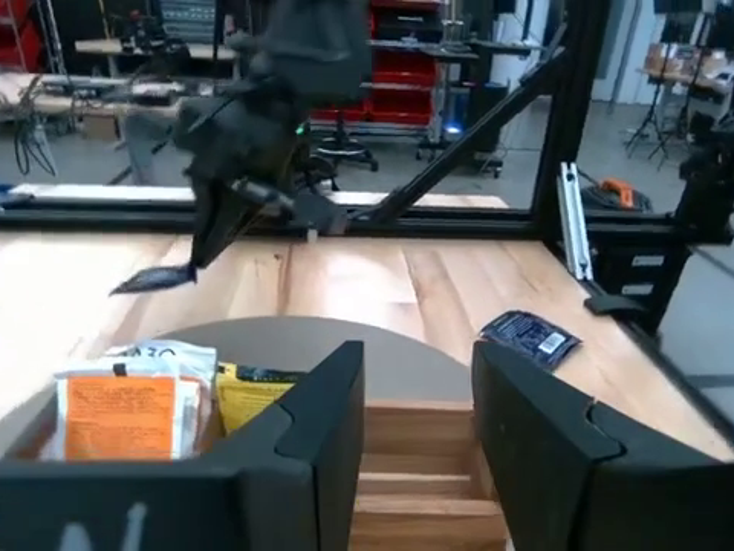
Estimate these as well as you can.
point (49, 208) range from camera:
64 centimeters
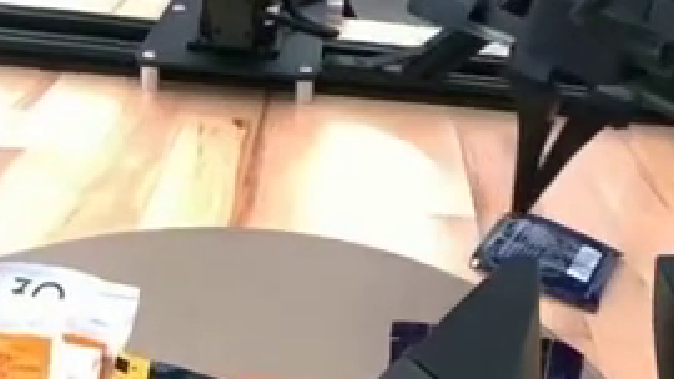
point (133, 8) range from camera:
73 centimeters
